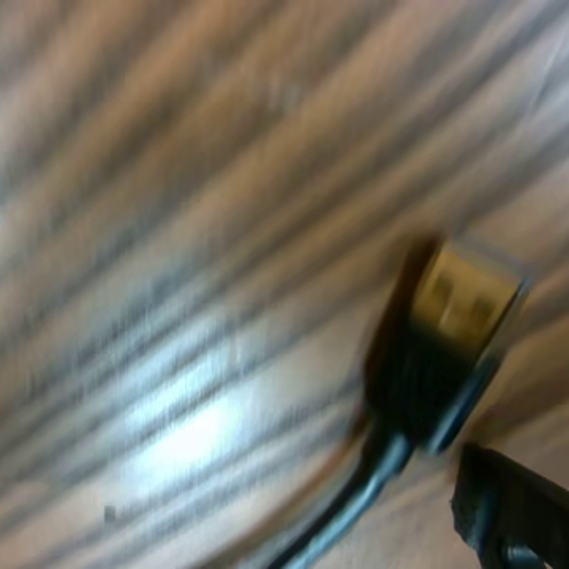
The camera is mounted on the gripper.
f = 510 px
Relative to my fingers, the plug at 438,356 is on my right.
